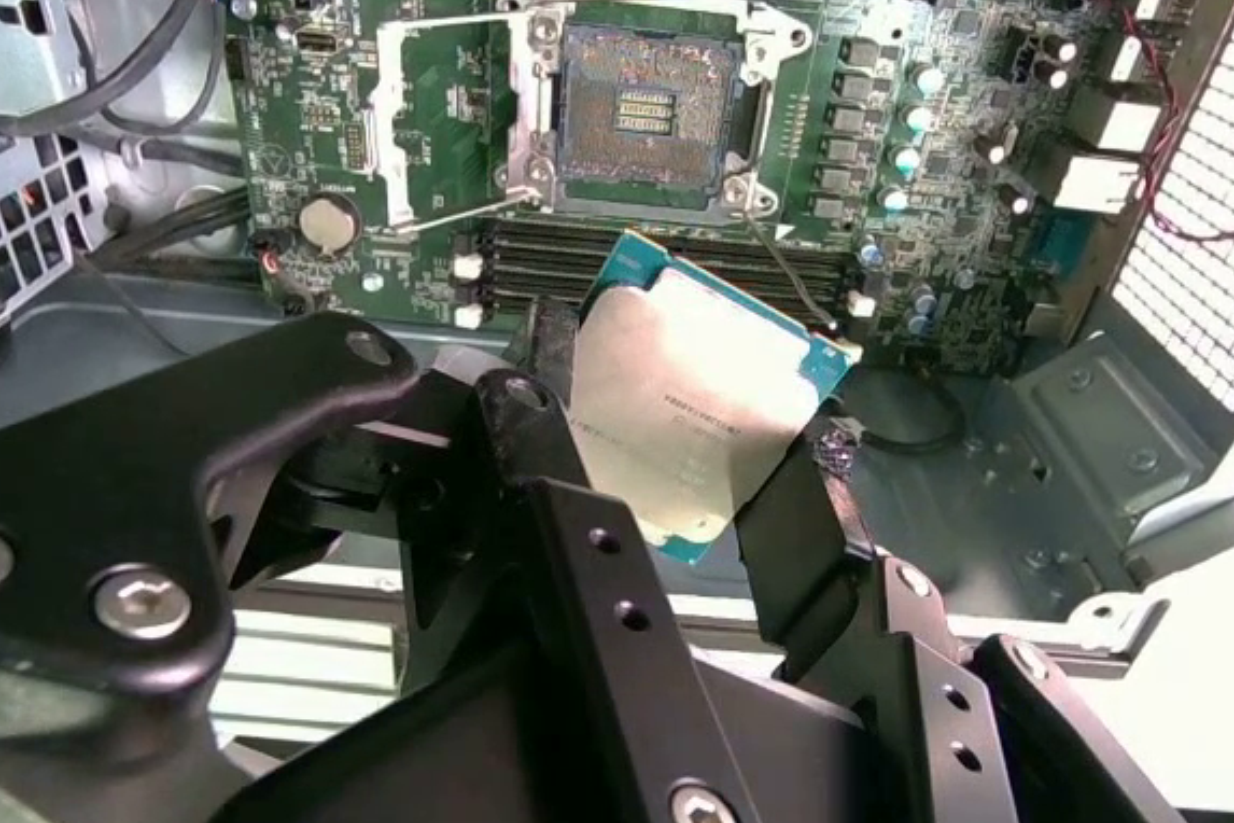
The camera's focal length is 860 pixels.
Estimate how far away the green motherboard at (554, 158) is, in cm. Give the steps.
Actual size ~ 28.2 cm
Endpoints: (246, 158), (1036, 158)
Size in the image = 1036 - 246 = 790 px
Depth = focal length * actual size / size in the image = 860 * 28.2 / 790 = 30.7 cm
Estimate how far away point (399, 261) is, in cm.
32.8
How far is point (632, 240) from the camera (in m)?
0.137
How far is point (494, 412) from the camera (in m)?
0.108
